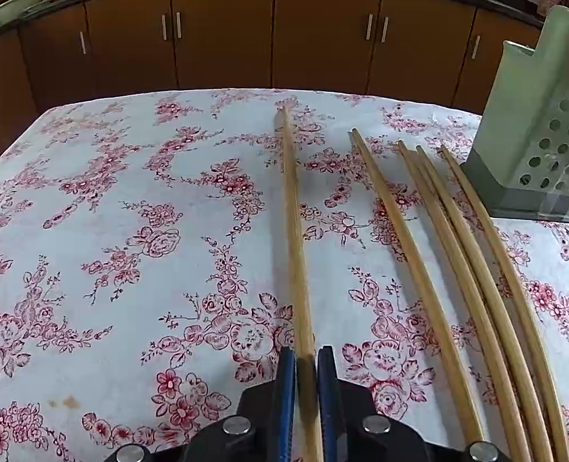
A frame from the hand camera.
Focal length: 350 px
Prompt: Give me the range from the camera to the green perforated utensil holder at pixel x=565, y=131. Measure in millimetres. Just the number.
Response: 144

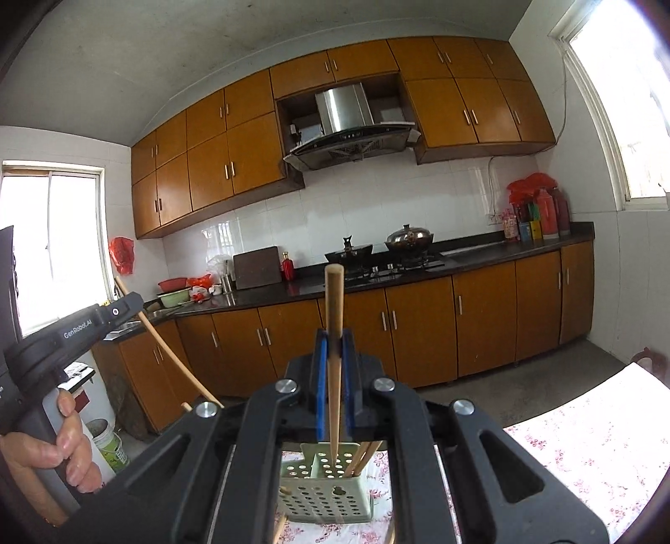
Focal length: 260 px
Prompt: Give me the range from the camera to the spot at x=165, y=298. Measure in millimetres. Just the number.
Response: 1881

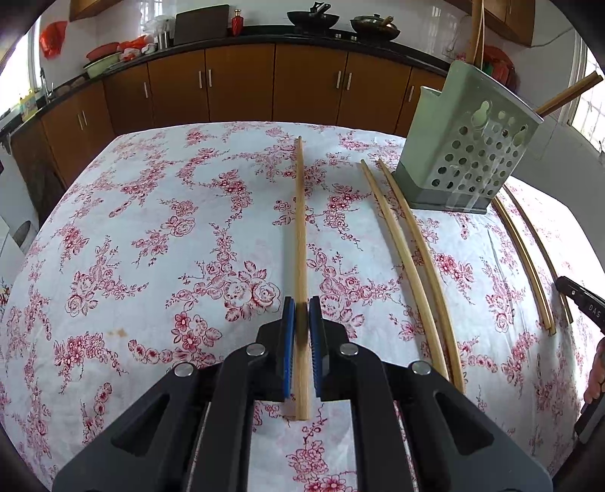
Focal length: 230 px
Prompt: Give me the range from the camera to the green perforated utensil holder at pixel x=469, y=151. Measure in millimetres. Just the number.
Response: 148

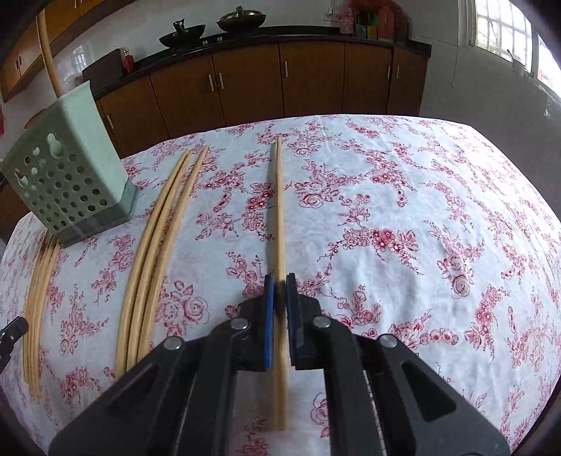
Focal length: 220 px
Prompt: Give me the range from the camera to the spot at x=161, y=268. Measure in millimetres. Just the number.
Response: 137

